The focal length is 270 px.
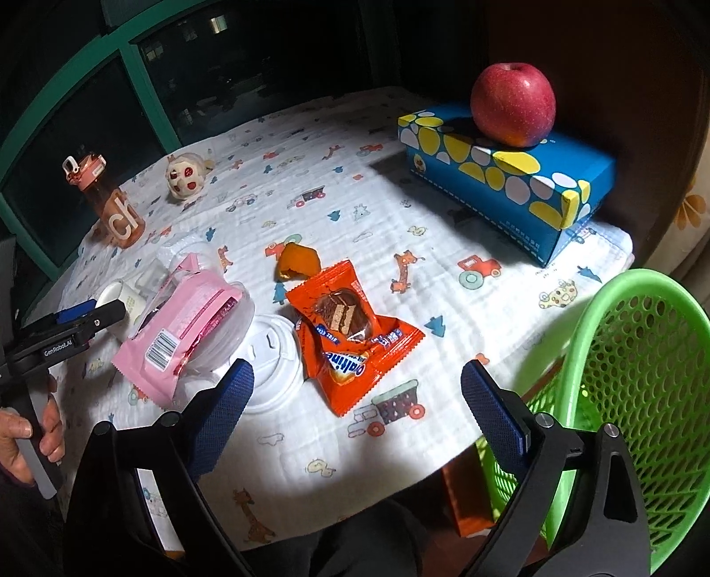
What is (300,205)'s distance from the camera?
0.348m

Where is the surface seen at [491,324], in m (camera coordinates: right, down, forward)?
(0.107, 0.030, 0.198)

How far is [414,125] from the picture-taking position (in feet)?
0.871

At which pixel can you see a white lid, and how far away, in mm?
(271, 355), 204 mm

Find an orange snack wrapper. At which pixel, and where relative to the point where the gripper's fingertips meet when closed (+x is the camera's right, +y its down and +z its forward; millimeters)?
(351, 328), offset (-6, -5, 75)

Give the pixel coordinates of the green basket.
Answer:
[643,377]

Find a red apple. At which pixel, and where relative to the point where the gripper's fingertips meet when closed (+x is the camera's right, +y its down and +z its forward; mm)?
(512, 104), offset (126, -186, 31)

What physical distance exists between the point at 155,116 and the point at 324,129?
1.427 feet

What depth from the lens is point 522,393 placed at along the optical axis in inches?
6.19

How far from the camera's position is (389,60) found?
0.583m

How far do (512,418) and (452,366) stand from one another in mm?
121

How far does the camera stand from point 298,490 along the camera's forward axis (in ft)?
0.494

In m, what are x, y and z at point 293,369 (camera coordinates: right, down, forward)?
(-0.050, 0.064, 0.202)

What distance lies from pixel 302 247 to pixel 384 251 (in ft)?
0.274

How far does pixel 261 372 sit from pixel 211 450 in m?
0.134

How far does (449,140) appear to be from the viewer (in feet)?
0.767

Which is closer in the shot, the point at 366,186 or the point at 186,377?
the point at 186,377

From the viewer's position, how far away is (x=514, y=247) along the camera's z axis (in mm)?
238

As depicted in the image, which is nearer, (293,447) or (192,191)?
(293,447)

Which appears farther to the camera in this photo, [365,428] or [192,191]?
[192,191]

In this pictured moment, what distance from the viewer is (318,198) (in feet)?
1.145

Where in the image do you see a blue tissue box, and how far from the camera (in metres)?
(510,177), 0.191 metres

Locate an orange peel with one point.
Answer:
(297, 261)
